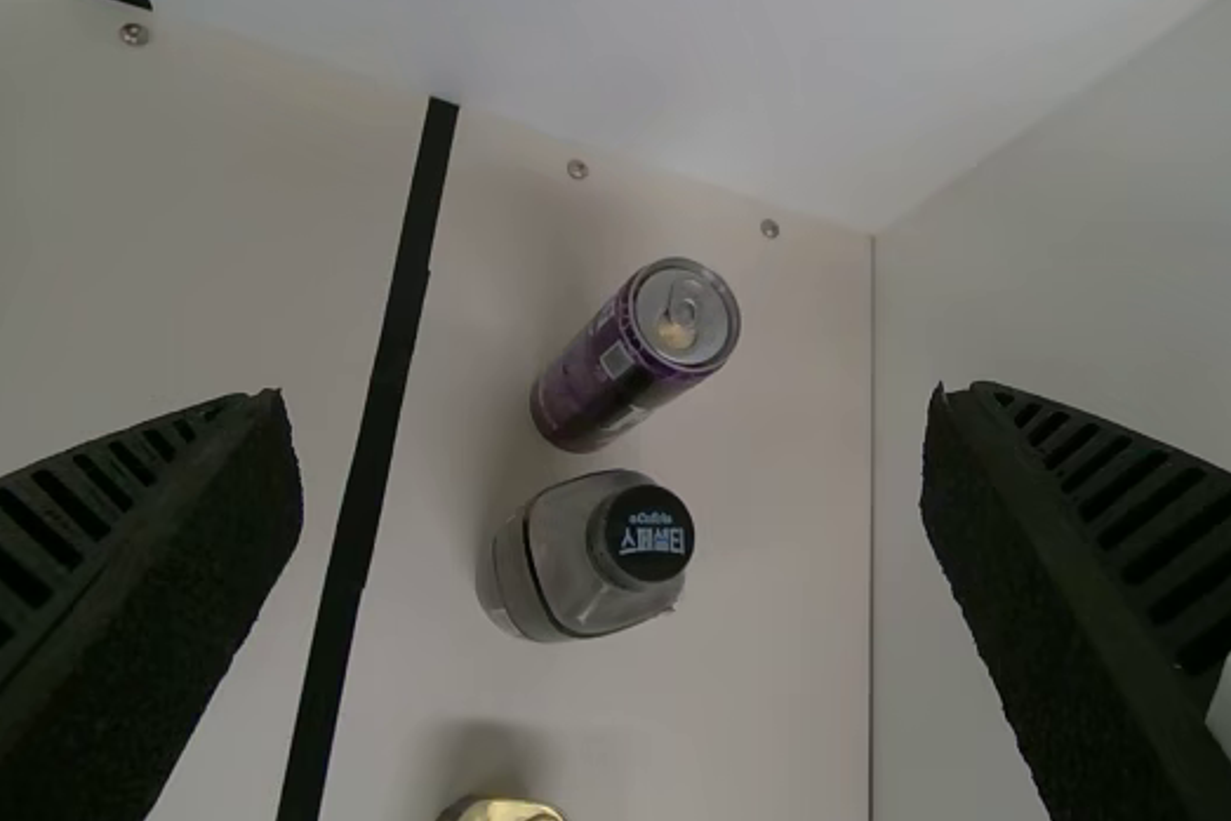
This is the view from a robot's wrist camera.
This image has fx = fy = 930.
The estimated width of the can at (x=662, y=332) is 5.1 centimeters.
